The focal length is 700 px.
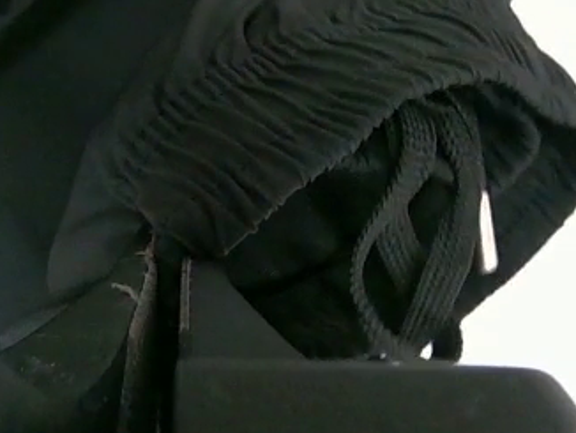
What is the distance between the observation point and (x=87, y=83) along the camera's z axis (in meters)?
0.226

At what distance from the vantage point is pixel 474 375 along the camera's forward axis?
36mm

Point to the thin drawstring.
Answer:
[417, 220]

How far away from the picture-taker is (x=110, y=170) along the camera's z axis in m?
0.138

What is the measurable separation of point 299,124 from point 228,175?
0.053ft

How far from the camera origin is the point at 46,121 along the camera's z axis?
22.4cm

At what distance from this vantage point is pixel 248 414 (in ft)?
0.110

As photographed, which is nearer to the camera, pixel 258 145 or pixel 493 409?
pixel 493 409

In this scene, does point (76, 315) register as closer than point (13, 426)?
No

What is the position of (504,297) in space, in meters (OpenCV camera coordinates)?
(0.110, 0.041, 0.380)

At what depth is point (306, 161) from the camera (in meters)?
0.126

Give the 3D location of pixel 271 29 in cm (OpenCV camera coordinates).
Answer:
(-0.3, -3.7, 13.4)

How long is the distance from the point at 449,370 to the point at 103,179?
0.377ft

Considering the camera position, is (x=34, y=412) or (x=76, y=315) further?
(x=76, y=315)

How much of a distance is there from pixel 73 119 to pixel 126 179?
10.4cm

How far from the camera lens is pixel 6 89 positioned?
8.69 inches

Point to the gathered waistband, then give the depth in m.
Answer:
(329, 105), 0.130 m

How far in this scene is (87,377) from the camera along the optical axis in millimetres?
68
